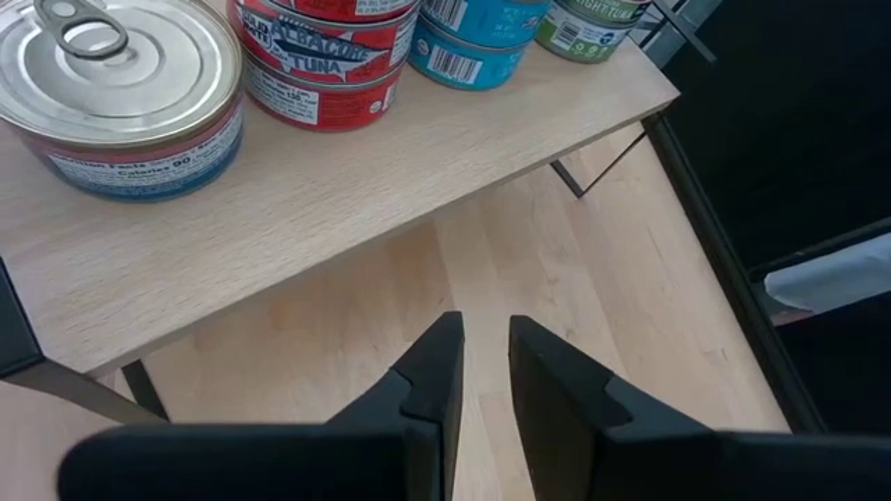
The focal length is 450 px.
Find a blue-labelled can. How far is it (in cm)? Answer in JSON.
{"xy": [468, 67], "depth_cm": 25.2}
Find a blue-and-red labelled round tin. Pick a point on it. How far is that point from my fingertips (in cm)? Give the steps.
Where the fingertips would meet: pixel (491, 330), depth ≈ 10.9 cm
Blue-and-red labelled round tin: pixel (320, 50), depth ≈ 18.2 cm
Forward = object depth − fingertip depth = 18.2 − 10.9 = 7.3 cm
Right of the fingertips ≈ -6.2 cm
Down from the fingertips ≈ -10.1 cm
Total distance = √(forward² + right² + down²) = √(7.3² + (-6.2)² + (-10.1)²) = 13.9 cm
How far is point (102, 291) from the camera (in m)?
0.165
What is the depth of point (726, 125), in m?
1.312
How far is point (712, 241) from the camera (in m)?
0.478
